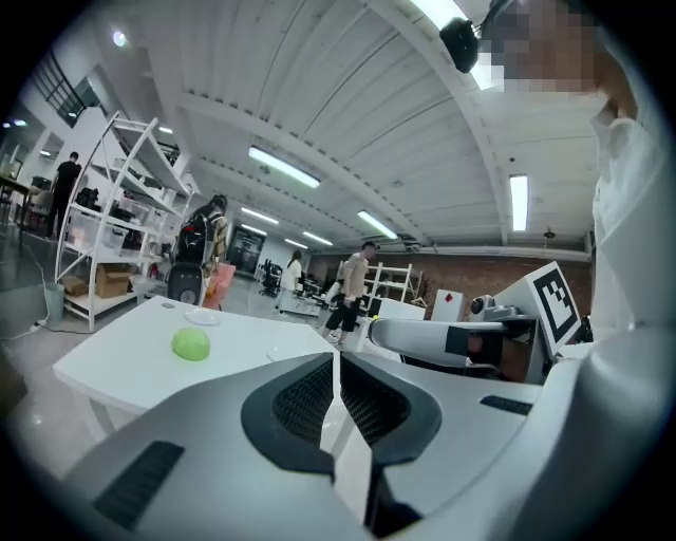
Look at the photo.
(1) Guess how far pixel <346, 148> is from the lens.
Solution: About 197 centimeters from the camera.
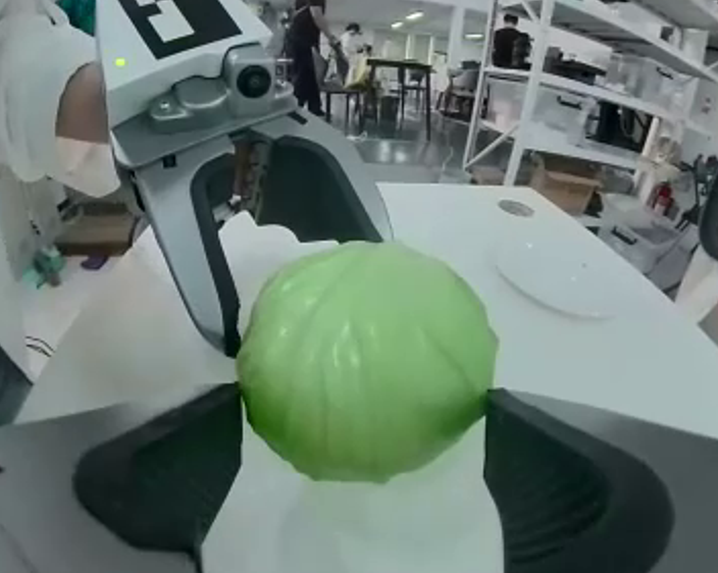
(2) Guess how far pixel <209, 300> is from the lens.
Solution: About 12 centimeters from the camera.
